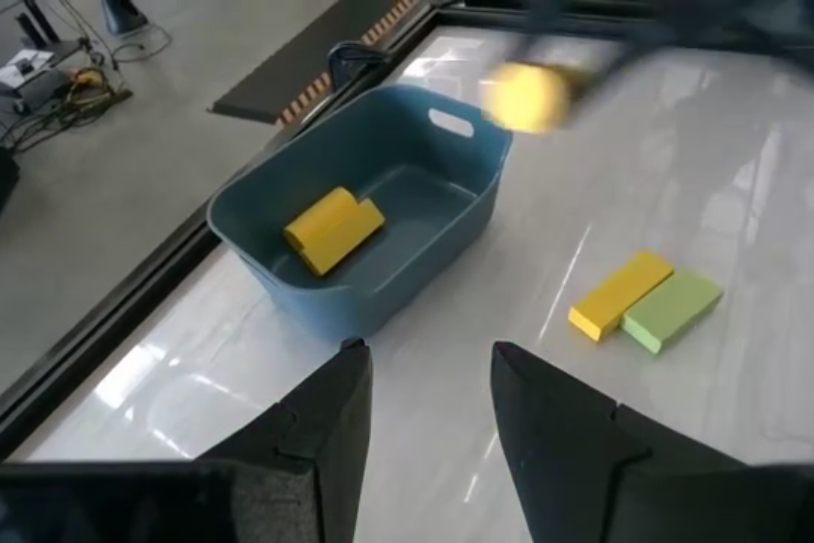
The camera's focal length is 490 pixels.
> Sliding the camera sideways to centre the yellow bar seen at <618, 294>, which way should it move, right or left?
right
> Would panning the wrist camera slightly left bring the yellow bar seen at <618, 294> nearer the image centre?
no
> If you push the lime-green bar seen at <673, 308> sideways from its left side, as seen from the camera, does it move away from the gripper or toward the gripper?
away from the gripper
